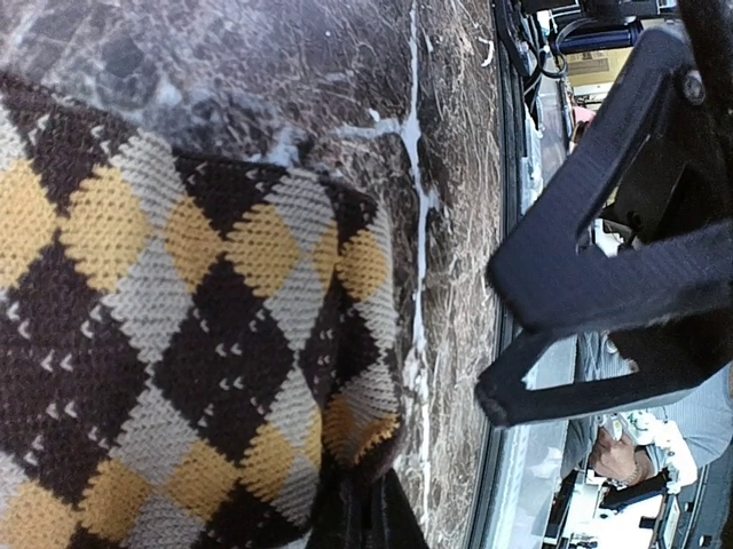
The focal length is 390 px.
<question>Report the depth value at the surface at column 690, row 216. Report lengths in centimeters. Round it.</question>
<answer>9 centimeters from the camera.</answer>
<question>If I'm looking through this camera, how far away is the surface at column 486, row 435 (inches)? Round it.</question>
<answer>It's 8 inches away.</answer>
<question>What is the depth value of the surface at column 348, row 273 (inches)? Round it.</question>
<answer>That's 3 inches.</answer>
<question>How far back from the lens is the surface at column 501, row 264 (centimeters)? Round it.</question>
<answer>About 6 centimeters.</answer>
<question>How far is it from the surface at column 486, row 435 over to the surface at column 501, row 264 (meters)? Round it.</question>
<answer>They're about 0.18 meters apart.</answer>
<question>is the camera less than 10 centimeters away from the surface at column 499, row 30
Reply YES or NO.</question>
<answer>NO.</answer>
